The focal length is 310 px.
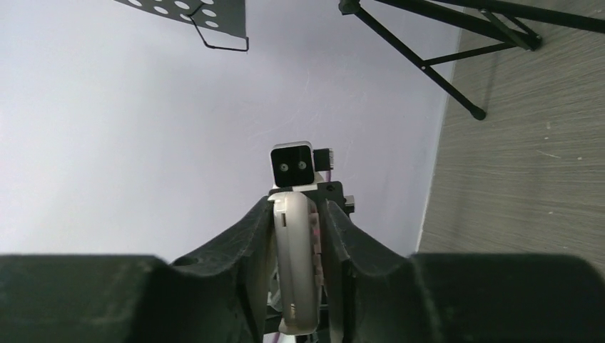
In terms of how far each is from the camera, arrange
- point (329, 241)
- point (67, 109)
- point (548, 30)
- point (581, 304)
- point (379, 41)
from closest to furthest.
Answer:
point (581, 304) → point (329, 241) → point (548, 30) → point (67, 109) → point (379, 41)

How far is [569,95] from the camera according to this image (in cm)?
39.5

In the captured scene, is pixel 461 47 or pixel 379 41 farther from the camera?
pixel 379 41

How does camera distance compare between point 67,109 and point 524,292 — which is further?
point 67,109

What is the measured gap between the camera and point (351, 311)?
0.061 m

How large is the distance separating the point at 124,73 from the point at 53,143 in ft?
0.641

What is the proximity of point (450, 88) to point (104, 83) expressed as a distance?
658 millimetres

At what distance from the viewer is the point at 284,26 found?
675mm

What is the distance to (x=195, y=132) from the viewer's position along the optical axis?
652mm

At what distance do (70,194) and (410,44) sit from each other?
807 millimetres

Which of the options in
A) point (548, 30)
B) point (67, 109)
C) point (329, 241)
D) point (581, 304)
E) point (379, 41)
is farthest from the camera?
point (379, 41)

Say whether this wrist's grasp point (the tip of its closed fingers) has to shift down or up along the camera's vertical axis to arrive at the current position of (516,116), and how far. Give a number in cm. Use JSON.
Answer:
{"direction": "up", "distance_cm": 10.4}

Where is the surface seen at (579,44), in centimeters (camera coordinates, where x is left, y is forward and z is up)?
(-35.6, 39.6, 16.5)

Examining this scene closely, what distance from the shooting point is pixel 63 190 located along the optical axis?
61.2 cm

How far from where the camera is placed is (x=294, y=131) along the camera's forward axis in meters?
0.686

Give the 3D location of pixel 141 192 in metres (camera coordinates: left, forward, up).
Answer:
(0.338, 0.638, -0.042)

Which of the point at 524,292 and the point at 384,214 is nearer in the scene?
the point at 524,292

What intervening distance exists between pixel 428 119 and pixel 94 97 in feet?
2.400

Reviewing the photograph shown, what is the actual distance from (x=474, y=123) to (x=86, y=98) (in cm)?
75.5

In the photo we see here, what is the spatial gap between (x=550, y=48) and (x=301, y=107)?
43.8 centimetres

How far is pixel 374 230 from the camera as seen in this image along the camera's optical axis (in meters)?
0.722

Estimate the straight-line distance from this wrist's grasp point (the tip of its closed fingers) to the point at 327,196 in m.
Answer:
0.119

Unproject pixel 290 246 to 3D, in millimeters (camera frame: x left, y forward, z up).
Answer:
(5, 112, -27)

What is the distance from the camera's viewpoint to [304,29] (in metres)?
0.682

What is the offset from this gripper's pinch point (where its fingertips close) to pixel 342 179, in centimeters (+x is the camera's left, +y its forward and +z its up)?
(-9.1, 55.7, 0.2)

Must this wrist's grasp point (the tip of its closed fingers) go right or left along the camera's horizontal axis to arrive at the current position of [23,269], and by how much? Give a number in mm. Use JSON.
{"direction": "left", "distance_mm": 28}

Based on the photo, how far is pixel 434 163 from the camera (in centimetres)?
66.0
